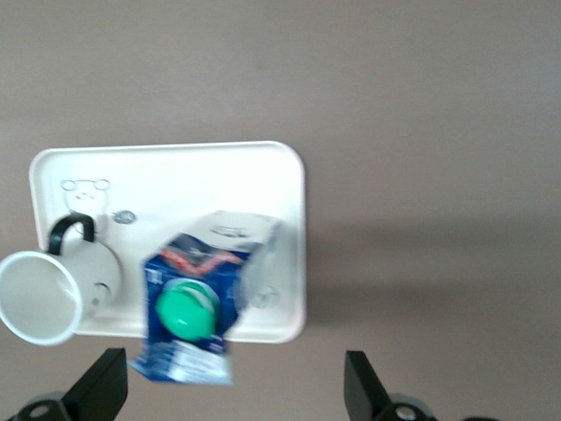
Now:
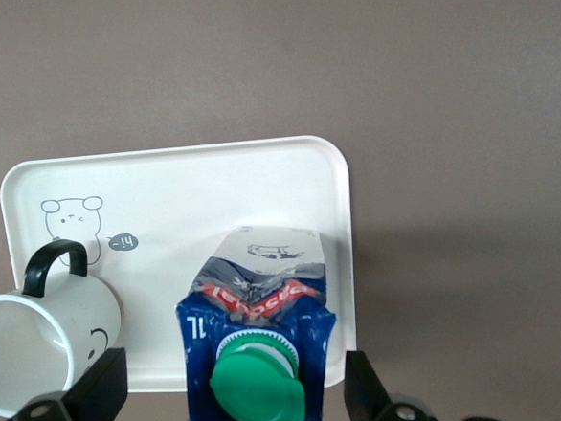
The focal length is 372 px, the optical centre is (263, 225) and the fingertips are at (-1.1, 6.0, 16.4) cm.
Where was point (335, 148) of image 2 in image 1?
[294, 153]
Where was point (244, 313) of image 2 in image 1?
[190, 270]
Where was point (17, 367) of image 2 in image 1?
[40, 307]
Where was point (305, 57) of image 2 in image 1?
[275, 77]
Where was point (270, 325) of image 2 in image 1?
[202, 278]
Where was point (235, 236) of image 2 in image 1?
[206, 218]
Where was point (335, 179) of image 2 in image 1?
[294, 177]
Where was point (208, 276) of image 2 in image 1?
[172, 245]
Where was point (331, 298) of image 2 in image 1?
[286, 271]
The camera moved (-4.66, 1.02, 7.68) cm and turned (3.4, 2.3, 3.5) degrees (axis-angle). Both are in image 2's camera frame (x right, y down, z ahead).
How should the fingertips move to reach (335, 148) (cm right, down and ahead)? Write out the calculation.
Match in image 1: (294, 153)
Lens distortion: small
With the camera's turn undone = (294, 153) rotated by (-3.4, -2.3, -3.5) degrees = (275, 175)
Parallax in x = 275 − 335 = -60 px
Pixels from centre = 275 − 263 = 12 px
Depth = (focal length × move right − pixels from centre × move ahead) ÷ parallax = (372 × (-4.66) − 12 × 7.68) ÷ (-60) = (-1733.52 − 92.16) ÷ (-60) = -1825.68 ÷ (-60) = 30.4 cm
Right of the camera = (x − centre x) × depth ÷ focal length = (335 − 263) × 30.4 ÷ 372 = 5.9 cm
Down from the camera = (y − centre y) × depth ÷ focal length = (148 − 225) × 30.4 ÷ 372 = -6.3 cm
From the fingertips = (right, down, depth) − fingertips = (5.9, -6.3, 30.4) − (-1.1, 6.0, 16.4) = (7.0, -12.3, 14.0) cm
Between the fingers? no
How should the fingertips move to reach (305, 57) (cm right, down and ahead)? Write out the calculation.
Match in image 1: (275, 77)
Lens distortion: small
With the camera's turn undone = (275, 77) rotated by (-3.4, -2.3, -3.5) degrees = (252, 102)
Parallax in x = 252 − 305 = -53 px
Pixels from centre = 252 − 263 = -11 px
Depth = (focal length × move right − pixels from centre × move ahead) ÷ parallax = (372 × (-4.66) − (-11) × 7.68) ÷ (-53) = (-1733.52 − (-84.48)) ÷ (-53) = -1649.04 ÷ (-53) = 31.1 cm
Right of the camera = (x − centre x) × depth ÷ focal length = (305 − 263) × 31.1 ÷ 372 = 3.5 cm
Down from the camera = (y − centre y) × depth ÷ focal length = (57 − 225) × 31.1 ÷ 372 = -14.0 cm
From the fingertips = (right, down, depth) − fingertips = (3.5, -14.0, 31.1) − (-1.1, 6.0, 16.4) = (4.6, -20.0, 14.7) cm
Between the fingers? no
